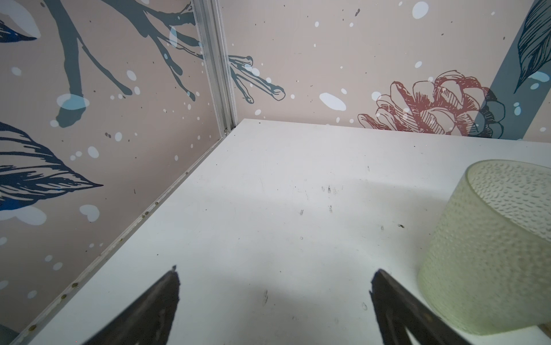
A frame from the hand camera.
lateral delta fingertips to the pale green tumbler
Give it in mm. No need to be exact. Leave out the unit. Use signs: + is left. -132
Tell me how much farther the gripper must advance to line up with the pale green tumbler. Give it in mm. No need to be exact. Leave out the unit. 17
